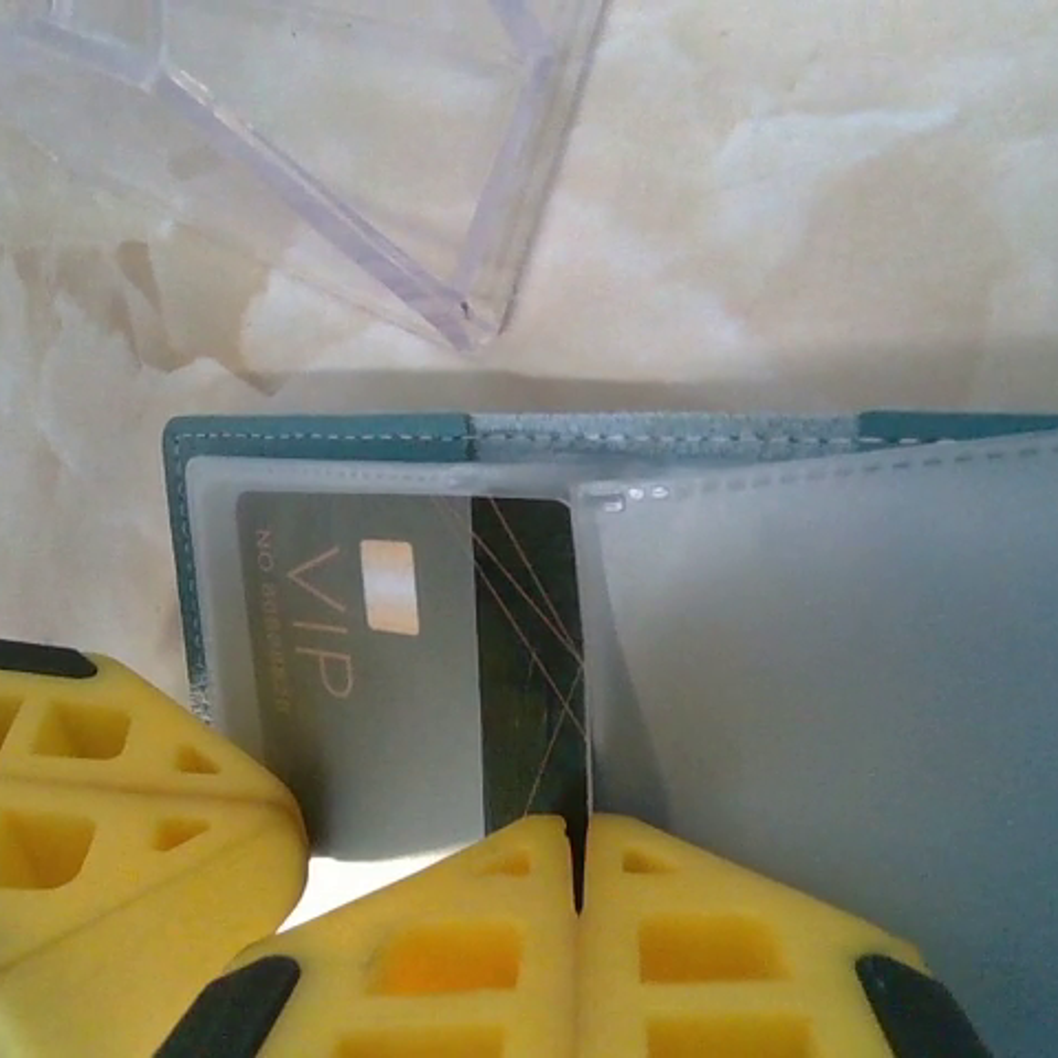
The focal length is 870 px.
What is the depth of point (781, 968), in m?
0.06
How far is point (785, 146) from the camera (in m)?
0.08
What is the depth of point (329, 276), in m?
0.12
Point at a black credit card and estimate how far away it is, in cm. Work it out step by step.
Pixel: (413, 618)
Edge pixels: (402, 494), (434, 849)
Apparent span = √((434 - 402)² + (849 - 494)²) = 356 px
Actual span ≈ 4.3 cm
Depth = focal length · actual span / apparent span = 870 · 4.3 / 356 = 10.5 cm
